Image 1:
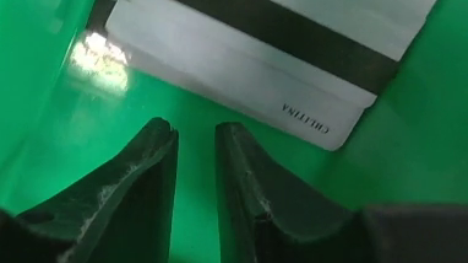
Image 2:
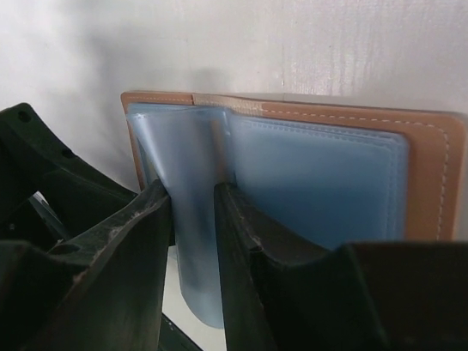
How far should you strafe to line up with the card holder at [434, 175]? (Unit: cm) 6.5 to the right
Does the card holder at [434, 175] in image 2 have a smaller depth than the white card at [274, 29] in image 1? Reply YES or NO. YES
